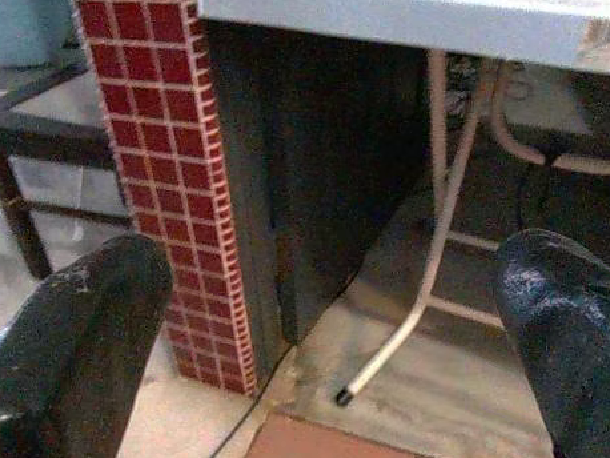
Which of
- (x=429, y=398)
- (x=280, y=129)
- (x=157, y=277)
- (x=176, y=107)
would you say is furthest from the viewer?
(x=429, y=398)

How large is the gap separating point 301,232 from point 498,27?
547 mm

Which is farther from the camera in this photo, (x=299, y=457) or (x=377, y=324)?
(x=377, y=324)

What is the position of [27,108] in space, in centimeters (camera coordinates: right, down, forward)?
(-52.8, -22.9, 102.5)

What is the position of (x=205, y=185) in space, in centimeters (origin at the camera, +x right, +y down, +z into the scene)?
(-12.5, -5.4, 68.3)

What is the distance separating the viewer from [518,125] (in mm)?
927

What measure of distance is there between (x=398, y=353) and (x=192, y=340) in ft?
1.253

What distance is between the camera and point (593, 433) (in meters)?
0.071

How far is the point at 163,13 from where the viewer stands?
0.560m

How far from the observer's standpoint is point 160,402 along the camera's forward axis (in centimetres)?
95.0

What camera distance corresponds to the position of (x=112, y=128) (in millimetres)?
690

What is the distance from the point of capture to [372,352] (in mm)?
1022

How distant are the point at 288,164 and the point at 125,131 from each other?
0.772ft

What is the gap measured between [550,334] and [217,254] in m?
0.695

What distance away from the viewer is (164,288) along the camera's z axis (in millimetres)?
99

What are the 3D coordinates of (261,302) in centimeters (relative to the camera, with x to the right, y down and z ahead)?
(-7.1, 12.1, 88.7)

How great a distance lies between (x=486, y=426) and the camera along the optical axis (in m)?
0.901

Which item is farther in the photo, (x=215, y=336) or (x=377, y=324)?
(x=377, y=324)

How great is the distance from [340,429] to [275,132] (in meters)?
0.503

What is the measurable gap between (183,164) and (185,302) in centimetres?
27.3

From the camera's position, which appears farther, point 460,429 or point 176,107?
point 460,429

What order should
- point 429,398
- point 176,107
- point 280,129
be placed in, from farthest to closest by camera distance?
1. point 429,398
2. point 280,129
3. point 176,107

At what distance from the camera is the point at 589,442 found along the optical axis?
2.85 inches
